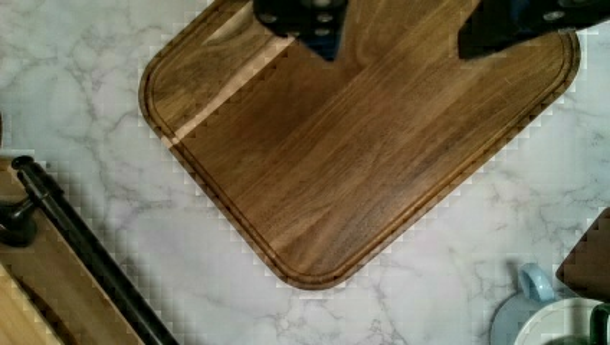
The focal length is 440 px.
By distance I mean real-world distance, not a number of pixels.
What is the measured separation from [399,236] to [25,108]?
434 millimetres

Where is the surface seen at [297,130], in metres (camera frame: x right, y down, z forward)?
(-0.015, -0.039, 0.456)

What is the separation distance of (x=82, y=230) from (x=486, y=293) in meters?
0.387

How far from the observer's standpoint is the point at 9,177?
433mm

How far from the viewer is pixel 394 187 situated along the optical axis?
0.442 m

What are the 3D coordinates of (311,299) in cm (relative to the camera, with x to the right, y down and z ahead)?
(0.0, 13.6, 45.6)

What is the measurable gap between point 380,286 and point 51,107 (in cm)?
40.8

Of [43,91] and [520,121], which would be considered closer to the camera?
[520,121]

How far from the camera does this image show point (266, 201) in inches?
17.90

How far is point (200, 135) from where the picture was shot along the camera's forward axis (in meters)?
0.466

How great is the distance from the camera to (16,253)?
383 millimetres

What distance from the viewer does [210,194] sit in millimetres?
464

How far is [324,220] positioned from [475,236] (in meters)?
0.153

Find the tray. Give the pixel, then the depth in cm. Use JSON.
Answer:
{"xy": [346, 157], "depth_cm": 44.9}

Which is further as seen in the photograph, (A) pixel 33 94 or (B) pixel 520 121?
(A) pixel 33 94

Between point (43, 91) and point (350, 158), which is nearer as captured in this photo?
point (350, 158)

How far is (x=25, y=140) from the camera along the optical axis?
494mm

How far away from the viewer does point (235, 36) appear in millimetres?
469
